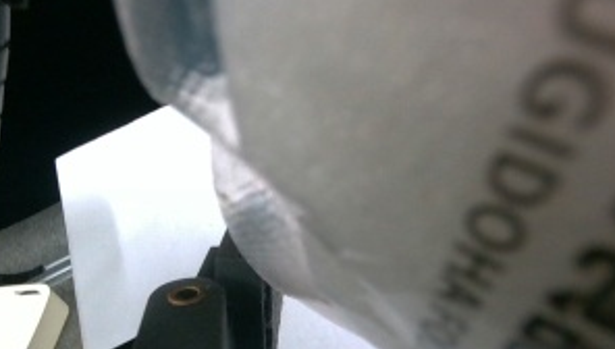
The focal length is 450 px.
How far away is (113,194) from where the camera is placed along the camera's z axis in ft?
1.062

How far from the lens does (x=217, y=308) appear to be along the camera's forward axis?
0.256 ft

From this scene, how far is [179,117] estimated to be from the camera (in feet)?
1.207

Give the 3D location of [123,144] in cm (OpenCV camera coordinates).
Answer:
(-14.5, -2.3, 36.2)

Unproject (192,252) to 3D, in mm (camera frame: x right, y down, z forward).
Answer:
(-69, 47, 269)

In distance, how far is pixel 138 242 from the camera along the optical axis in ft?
0.938

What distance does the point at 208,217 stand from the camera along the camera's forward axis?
0.286 metres

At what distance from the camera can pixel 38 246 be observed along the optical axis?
49.99 inches

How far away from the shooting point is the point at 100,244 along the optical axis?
11.56 inches

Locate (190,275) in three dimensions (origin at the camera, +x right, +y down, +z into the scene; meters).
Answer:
(-0.067, 0.058, 0.257)

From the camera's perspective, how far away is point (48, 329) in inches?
41.79

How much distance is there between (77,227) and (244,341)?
267mm

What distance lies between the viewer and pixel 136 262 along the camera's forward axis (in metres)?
0.275
